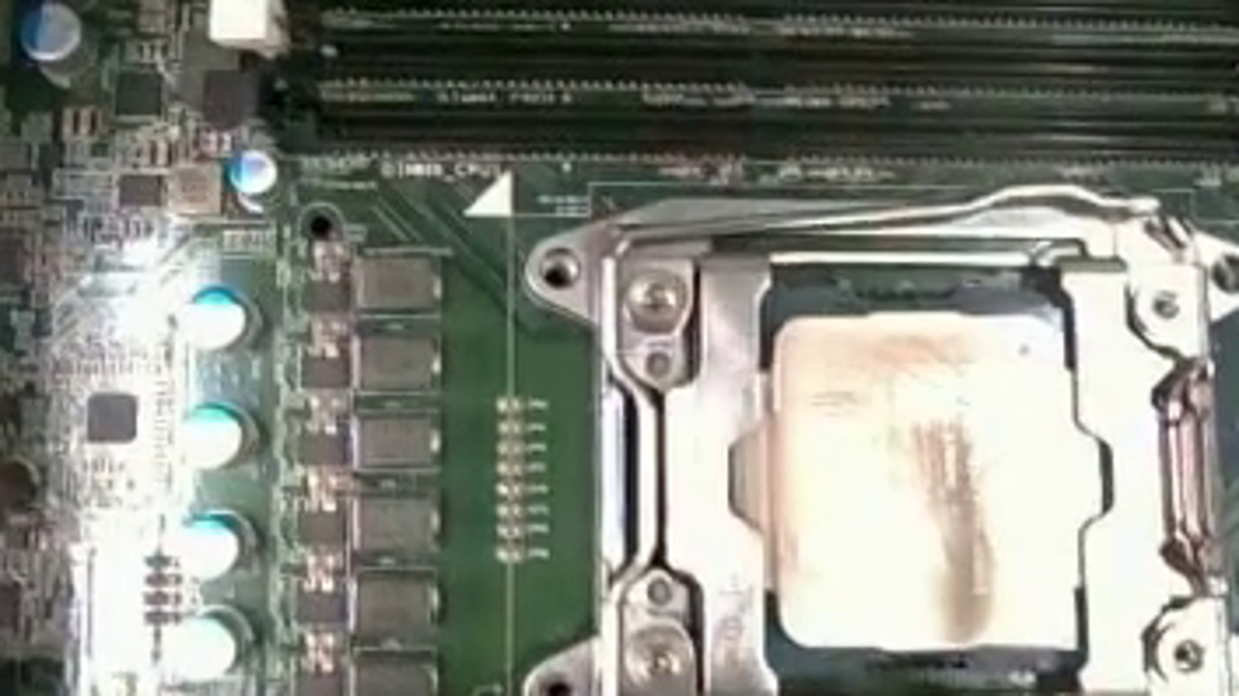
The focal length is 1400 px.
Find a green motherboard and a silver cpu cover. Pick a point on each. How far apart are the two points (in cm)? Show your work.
Green motherboard: pixel (194, 302), depth ≈ 17.7 cm
Silver cpu cover: pixel (911, 484), depth ≈ 18.0 cm
Difference across the image ≈ 9.5 cm
Depth difference = 18.0 − 17.7 = 0.3 cm
Distance = √(difference across the image² + depth difference²) = √(9.5² + 0.3²) = 9.5 cm
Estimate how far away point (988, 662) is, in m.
0.180
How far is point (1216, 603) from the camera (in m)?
0.182
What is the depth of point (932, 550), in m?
0.179
